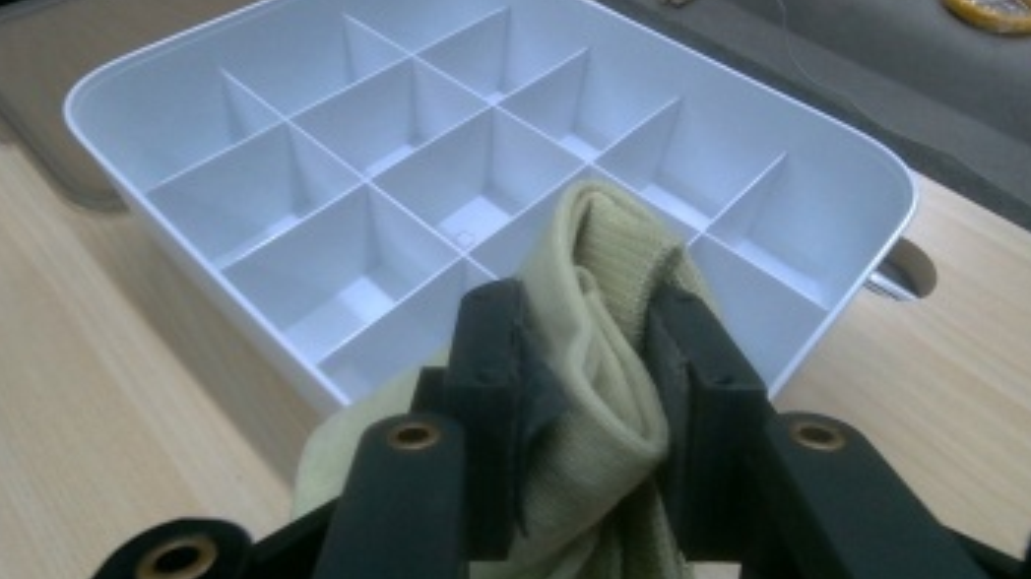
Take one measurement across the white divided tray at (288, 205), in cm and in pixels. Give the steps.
True size ~ 31.2 cm
Edges: (120, 190), (893, 154)
Apparent size = sqrt((893 - 120)**2 + (190 - 154)**2) = 774 px
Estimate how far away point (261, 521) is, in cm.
24.8
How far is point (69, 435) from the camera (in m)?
0.27
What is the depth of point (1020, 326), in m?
0.32
